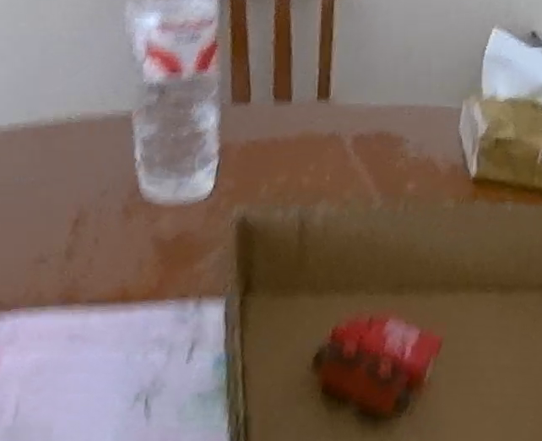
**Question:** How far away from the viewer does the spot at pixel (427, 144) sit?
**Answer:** roughly 56.9 centimeters

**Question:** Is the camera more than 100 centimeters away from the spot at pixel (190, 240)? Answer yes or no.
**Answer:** no

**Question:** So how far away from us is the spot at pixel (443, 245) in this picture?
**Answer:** roughly 36.4 centimeters

